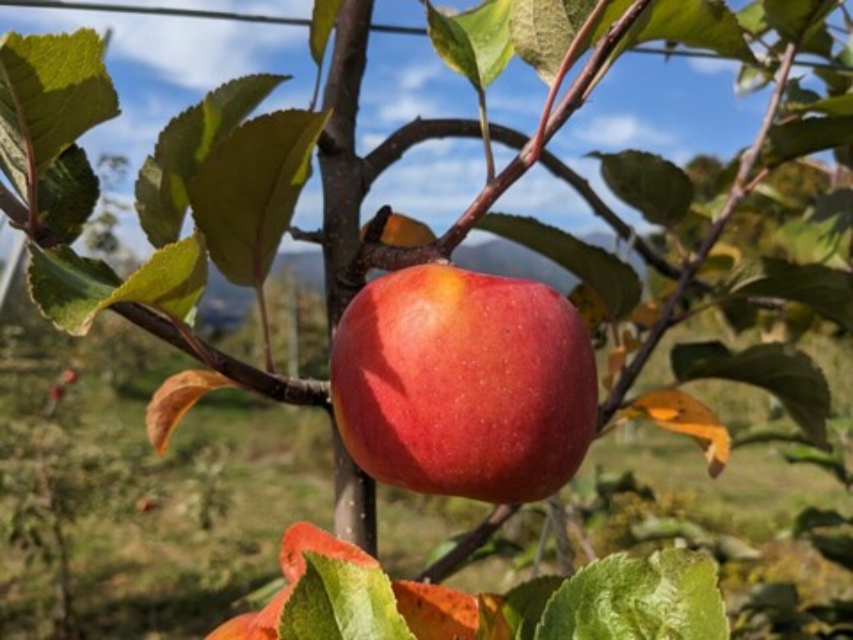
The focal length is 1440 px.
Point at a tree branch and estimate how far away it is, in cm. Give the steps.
Position in the image: (702, 249)
Opposite edges: (599, 431), (795, 47)
Span in the image = √((795 − 599)² + (431 − 47)²) = 431 px
Physical span ≈ 18.8 cm
Distance = focal length × physical span / span in the image = 1440 × 18.8 / 431 = 62.8 cm
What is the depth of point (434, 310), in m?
0.442
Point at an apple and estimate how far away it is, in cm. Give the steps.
Position in the image: (462, 383)
Opposite edges: (334, 347), (594, 422)
Span in the image = √((594 − 334)² + (422 − 347)²) = 271 px
Physical span ≈ 8.4 cm
Distance = focal length × physical span / span in the image = 1440 × 8.4 / 271 = 44.6 cm
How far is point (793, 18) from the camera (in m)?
0.638
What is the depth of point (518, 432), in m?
0.439
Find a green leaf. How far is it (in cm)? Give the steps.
Position in the image: (103, 288)
Opposite edges: (31, 290), (205, 276)
Span in the image = √((205 − 31)² + (290 − 276)²) = 175 px
Physical span ≈ 5.2 cm
Distance = focal length × physical span / span in the image = 1440 × 5.2 / 175 = 42.8 cm
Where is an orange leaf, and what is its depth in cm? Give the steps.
Position in the image: (685, 422)
Opposite edges: (642, 395), (729, 450)
Span in the image = √((729 − 642)² + (450 − 395)²) = 103 px
Physical span ≈ 4.2 cm
Distance = focal length × physical span / span in the image = 1440 × 4.2 / 103 = 58.7 cm
